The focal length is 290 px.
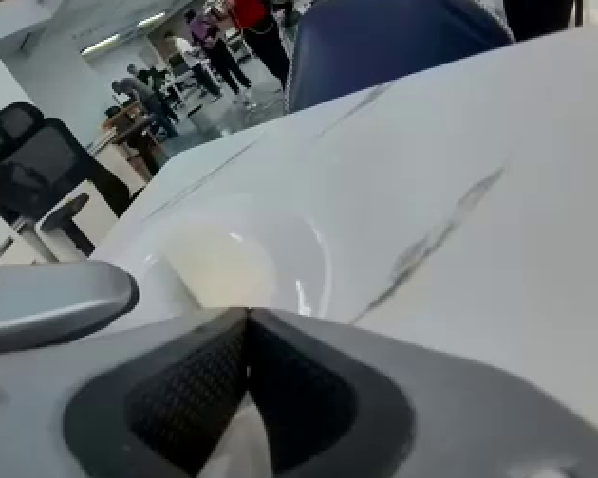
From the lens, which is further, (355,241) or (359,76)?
(359,76)

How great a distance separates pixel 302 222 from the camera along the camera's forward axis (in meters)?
0.169

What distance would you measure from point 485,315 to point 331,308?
0.195 ft

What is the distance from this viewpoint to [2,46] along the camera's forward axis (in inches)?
65.12

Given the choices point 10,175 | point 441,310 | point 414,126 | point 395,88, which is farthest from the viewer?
point 10,175

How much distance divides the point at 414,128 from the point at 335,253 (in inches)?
4.05

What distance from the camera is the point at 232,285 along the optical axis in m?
0.160

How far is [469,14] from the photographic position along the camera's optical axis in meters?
0.370

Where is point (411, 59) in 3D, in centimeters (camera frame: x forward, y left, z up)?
(41.9, -20.4, 29.2)

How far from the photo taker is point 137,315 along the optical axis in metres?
0.174

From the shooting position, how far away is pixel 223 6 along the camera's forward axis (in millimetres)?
1188

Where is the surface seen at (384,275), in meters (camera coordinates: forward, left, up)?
(0.126, -0.036, -0.016)

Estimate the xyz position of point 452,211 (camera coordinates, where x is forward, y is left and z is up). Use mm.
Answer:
(129, -71, 10)

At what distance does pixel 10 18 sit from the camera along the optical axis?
1.476 m

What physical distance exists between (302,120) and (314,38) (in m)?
0.301

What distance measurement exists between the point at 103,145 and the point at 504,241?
1.521 metres

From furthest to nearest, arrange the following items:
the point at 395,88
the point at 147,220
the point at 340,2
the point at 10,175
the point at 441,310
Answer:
the point at 10,175, the point at 340,2, the point at 147,220, the point at 395,88, the point at 441,310

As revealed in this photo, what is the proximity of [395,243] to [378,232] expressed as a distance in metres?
0.011

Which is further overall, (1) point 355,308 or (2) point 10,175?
(2) point 10,175

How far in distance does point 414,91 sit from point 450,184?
11.1cm

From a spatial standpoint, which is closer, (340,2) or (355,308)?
(355,308)

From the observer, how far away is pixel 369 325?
4.56 inches

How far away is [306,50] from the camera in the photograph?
0.444 m
